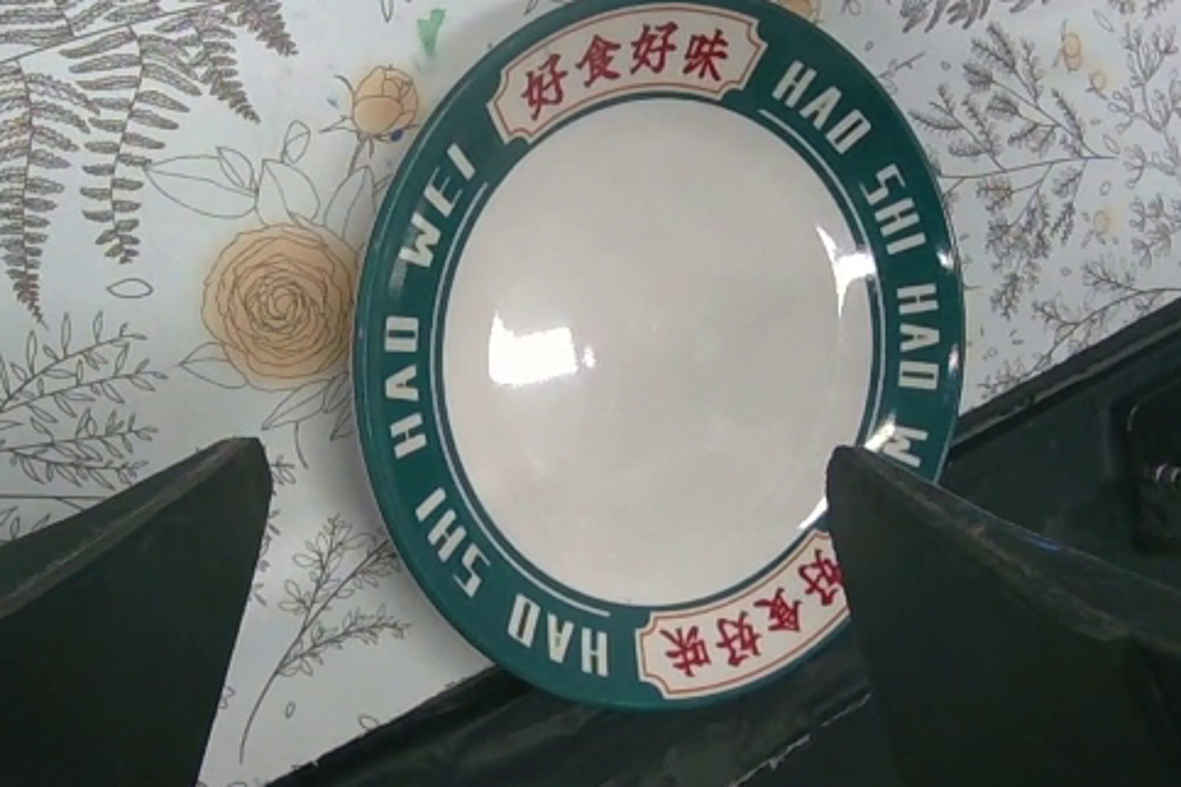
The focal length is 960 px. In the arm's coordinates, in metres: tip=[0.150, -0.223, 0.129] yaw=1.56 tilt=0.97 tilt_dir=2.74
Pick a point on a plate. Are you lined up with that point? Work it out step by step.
Plate: pixel (661, 277)
Where the gripper would land, going straight down: (371, 425)
Offset right in the picture: about 0.094 m
Offset up in the picture: about 0.039 m
Picture right, in the arm's axes = (cos(yaw), sin(yaw)) = (cos(1.56), sin(1.56)) = (0.011, 1.000)
Picture up, in the arm's axes = (-sin(yaw), cos(yaw)) = (-1.000, 0.011)
Move = offset right * picture right + offset up * picture up = 0.094 * (0.011, 1.000) + 0.039 * (-1.000, 0.011) = (-0.038, 0.094) m
Target = tip + move = (0.150, -0.223) + (-0.038, 0.094) = (0.112, -0.129) m
Length of the move = sqrt((-0.038)^2 + 0.094^2) = 0.101 m
Lined up (within 0.02 m)? 0.101 >= 0.02, so no
